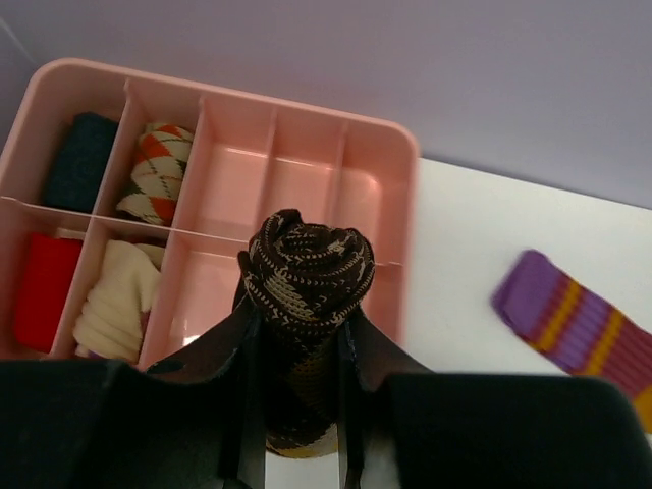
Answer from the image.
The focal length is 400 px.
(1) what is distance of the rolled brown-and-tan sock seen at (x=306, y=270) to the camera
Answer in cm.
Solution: 10.2 cm
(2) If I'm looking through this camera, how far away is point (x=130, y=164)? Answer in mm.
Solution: 332 mm
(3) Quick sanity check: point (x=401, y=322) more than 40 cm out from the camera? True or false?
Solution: false
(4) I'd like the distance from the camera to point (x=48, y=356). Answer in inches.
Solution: 11.7 in
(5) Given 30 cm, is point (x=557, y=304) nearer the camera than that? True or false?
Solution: false
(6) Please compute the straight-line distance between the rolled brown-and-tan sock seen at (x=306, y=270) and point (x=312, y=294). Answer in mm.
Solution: 7 mm
